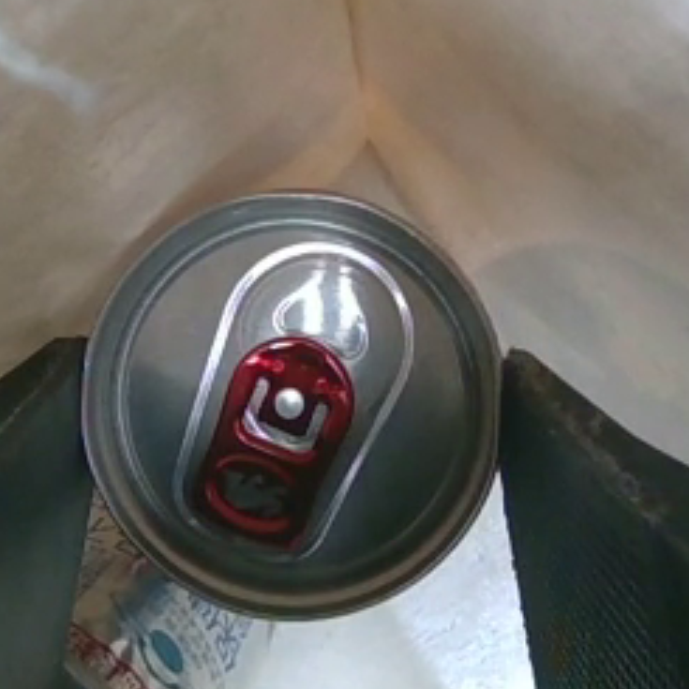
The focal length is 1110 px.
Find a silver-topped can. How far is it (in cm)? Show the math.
Pixel: (288, 414)
Edge pixels: (291, 195), (291, 617)
Apparent size = 617 - 195 = 422 px
Real size: about 5.1 cm
Distance from the camera = focal length * real size / apparent size = 1110 * 5.1 / 422 = 13.4 cm
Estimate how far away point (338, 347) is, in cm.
13.5
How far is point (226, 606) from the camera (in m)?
0.131
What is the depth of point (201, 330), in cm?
13.5
